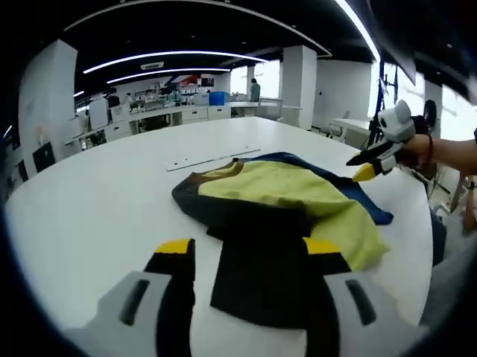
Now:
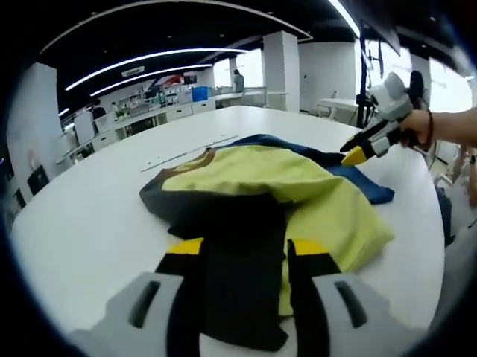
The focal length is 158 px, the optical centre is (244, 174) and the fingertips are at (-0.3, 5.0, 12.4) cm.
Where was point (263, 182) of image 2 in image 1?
[288, 198]
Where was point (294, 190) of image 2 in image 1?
[315, 207]
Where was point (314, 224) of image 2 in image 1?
[328, 238]
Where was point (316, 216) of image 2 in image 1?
[330, 231]
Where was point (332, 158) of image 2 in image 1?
[345, 181]
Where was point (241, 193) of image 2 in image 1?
[270, 205]
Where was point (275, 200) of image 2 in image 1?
[297, 214]
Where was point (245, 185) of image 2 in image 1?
[273, 199]
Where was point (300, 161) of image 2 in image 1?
[320, 182]
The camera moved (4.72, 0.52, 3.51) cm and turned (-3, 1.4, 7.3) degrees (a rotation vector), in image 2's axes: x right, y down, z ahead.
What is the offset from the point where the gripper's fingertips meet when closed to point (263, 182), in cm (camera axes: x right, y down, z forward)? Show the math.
Match in image 1: (288, 198)
Lens distortion: too large to triangulate
Estimated depth: about 15.7 cm
Right of the camera = (x - centre x) * depth / focal length = (263 - 244) * 15.7 / 158 = 1.9 cm
Down from the camera = (y - centre y) * depth / focal length = (182 - 174) * 15.7 / 158 = 0.8 cm
Offset = (right, down, depth) - fingertips = (1.9, 0.8, 15.7) - (-0.3, 5.0, 12.4) = (2.2, -4.2, 3.3) cm
Between the fingers? no
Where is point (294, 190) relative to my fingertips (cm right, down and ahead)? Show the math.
Match in image 1: (315, 207)
Lens distortion: too large to triangulate
Estimated depth: about 15.7 cm
Right of the camera: about 5.2 cm
Down from the camera: about 1.6 cm
Offset = (right, down, depth) - fingertips = (5.2, 1.6, 15.7) - (-0.3, 5.0, 12.4) = (5.5, -3.4, 3.3) cm
Between the fingers? no
